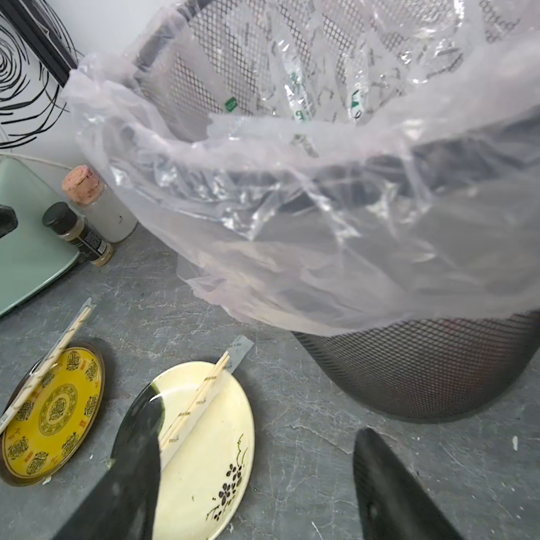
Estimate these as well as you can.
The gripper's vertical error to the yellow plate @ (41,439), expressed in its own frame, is 28.0 cm down.
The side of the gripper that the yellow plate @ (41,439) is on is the left.
